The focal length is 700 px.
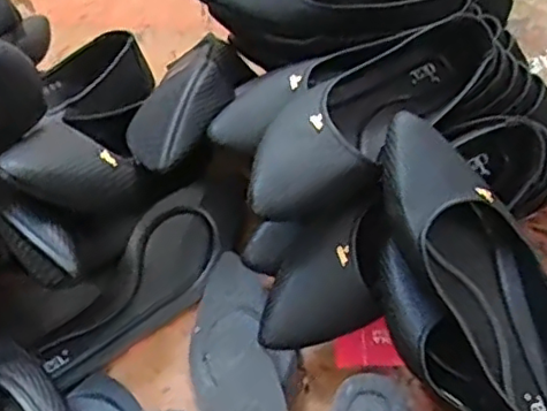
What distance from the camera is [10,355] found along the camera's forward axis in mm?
484

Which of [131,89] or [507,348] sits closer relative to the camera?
[507,348]

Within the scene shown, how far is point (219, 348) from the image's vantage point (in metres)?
0.55

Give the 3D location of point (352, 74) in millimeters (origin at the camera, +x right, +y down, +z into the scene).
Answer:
(64, -106, 556)

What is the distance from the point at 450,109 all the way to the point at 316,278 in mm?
190

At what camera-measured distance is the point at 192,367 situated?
0.55 m

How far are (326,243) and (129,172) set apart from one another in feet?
0.54

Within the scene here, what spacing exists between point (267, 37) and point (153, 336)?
291mm

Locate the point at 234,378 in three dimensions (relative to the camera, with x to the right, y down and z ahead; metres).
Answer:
(-0.029, 0.128, 0.523)

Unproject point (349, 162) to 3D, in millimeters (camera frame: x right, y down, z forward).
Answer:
(53, -30, 484)

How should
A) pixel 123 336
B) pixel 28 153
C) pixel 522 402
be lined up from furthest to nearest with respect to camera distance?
pixel 123 336 > pixel 28 153 > pixel 522 402

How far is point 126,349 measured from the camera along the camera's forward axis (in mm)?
561

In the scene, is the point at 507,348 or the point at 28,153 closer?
the point at 507,348

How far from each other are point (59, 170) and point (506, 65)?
382 mm

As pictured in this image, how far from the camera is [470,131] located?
54.6 cm

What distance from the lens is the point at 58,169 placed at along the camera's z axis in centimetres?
50.7

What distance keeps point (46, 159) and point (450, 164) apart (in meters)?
0.29

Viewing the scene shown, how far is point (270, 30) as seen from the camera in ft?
2.10

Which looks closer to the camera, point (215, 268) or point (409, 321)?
point (409, 321)

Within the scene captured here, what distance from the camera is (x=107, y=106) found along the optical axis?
2.166ft

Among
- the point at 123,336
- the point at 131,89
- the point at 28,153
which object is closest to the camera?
the point at 28,153

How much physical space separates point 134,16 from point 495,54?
1.687 feet

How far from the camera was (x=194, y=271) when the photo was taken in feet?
1.92
